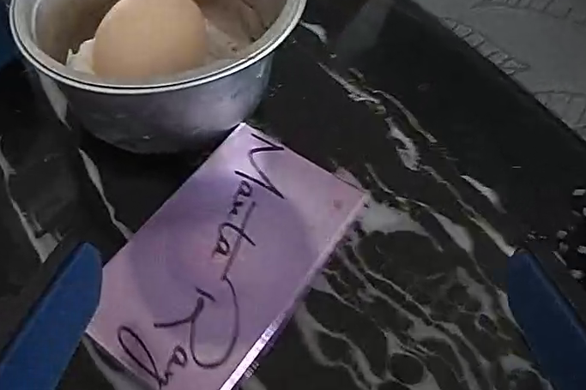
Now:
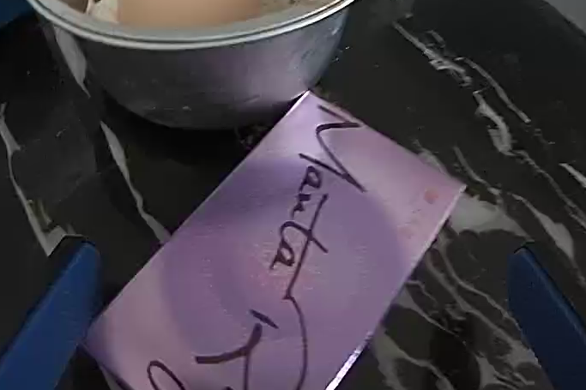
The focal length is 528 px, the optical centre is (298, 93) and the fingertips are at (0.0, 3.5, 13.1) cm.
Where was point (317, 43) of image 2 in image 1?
[247, 84]
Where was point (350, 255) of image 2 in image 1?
[272, 247]
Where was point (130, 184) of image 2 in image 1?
[104, 197]
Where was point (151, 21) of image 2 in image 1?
[118, 71]
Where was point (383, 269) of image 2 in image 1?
[298, 259]
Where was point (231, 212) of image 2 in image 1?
[181, 215]
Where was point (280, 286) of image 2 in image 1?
[219, 270]
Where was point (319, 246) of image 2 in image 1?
[249, 240]
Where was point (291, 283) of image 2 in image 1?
[227, 267]
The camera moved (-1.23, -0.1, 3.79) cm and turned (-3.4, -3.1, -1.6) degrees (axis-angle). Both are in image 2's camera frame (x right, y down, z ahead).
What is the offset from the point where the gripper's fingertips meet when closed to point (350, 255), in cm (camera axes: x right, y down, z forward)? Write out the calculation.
Same point in image 1: (272, 247)
Lens distortion: small
With the camera's turn undone = (272, 247) rotated by (3.4, 3.1, 1.6) degrees = (297, 213)
Shift in x = 297 - 350 = -53 px
Pixels from centre = 297 - 298 = -1 px
Depth = (focal length * move right - pixels from centre * move ahead) / shift = (528 * (-1.23) - (-1) * 3.79) / (-53) = (-649.44 - (-3.79)) / (-53) = -645.65 / (-53) = 12.2 cm
Right of the camera ~ 1.2 cm
Down from the camera ~ 3.9 cm
Offset = (right, down, depth) - fingertips = (1.2, 3.9, 12.2) - (0.0, 3.5, 13.1) = (1.2, 0.4, -0.9) cm
Between the fingers? yes
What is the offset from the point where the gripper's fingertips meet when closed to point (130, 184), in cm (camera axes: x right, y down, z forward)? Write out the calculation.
Same point in image 1: (104, 197)
Lens distortion: too large to triangulate
Depth by eye ~ 14.0 cm
Right of the camera ~ -4.7 cm
Down from the camera ~ 2.5 cm
Offset = (right, down, depth) - fingertips = (-4.7, 2.5, 14.0) - (0.0, 3.5, 13.1) = (-4.7, -1.0, 0.9) cm
Between the fingers? maybe
